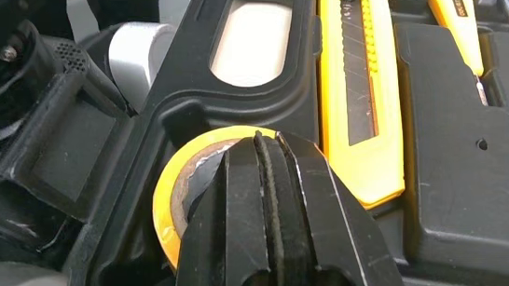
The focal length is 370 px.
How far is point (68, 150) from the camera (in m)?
0.17
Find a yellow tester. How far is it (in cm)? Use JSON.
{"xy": [362, 124], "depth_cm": 12.1}
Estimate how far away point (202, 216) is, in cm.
6.7
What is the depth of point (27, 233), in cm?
20.0
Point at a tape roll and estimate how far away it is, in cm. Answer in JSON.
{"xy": [214, 142], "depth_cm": 9.9}
